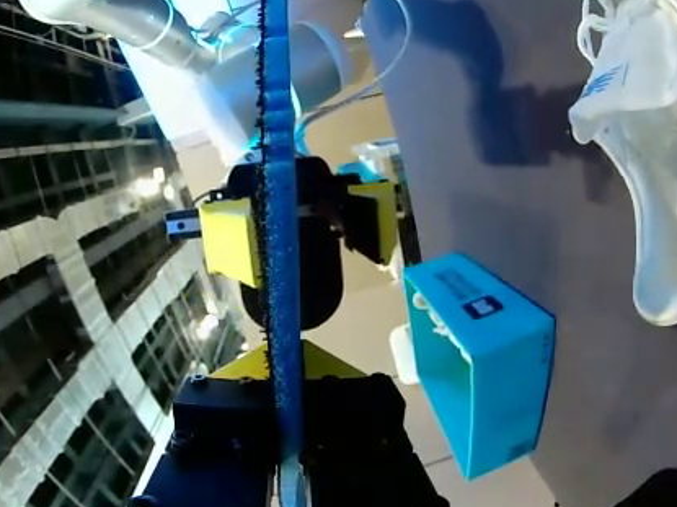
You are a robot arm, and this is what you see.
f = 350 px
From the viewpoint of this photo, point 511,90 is 37 centimetres away.
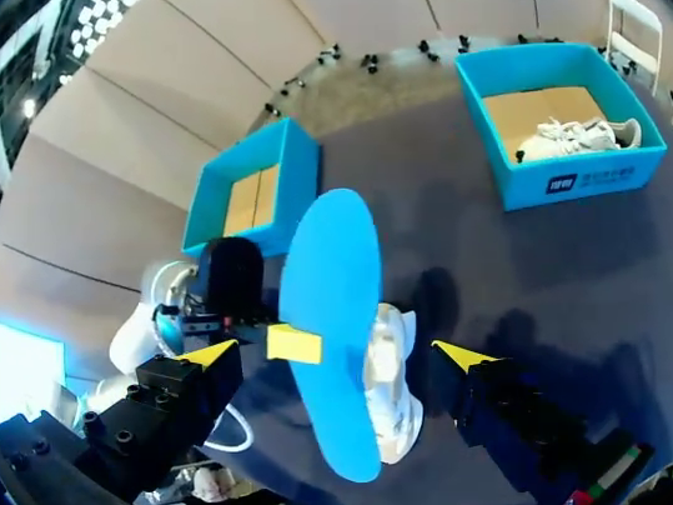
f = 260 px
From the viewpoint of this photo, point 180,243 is 170 centimetres away.
